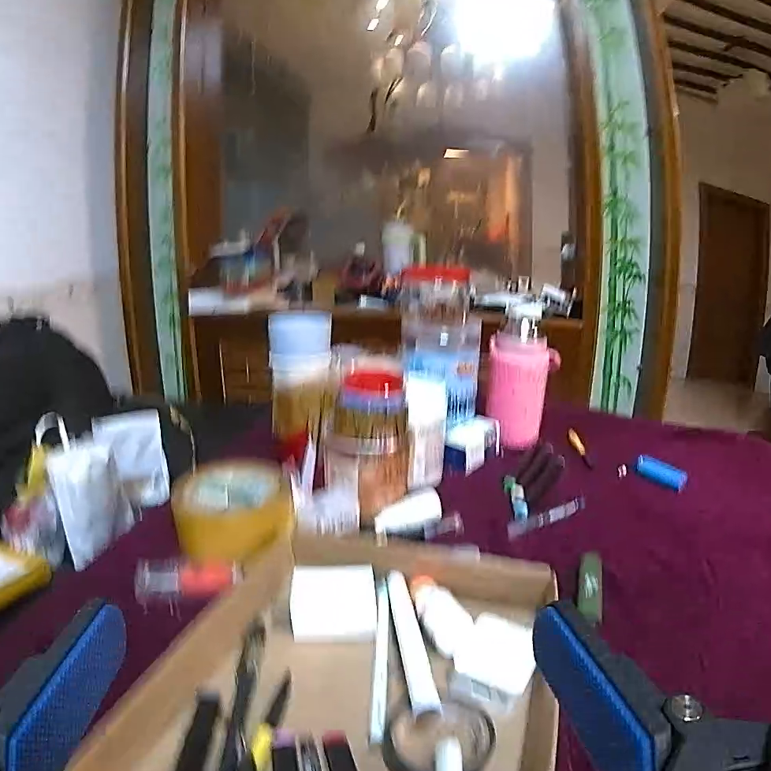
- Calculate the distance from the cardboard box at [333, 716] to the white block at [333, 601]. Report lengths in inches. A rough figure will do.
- 3 in
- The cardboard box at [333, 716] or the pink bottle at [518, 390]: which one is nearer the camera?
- the cardboard box
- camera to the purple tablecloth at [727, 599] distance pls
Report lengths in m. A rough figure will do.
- 0.30 m
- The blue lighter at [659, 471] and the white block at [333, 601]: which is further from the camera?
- the blue lighter
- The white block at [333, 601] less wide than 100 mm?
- yes
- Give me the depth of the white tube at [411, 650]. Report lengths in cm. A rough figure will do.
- 26 cm
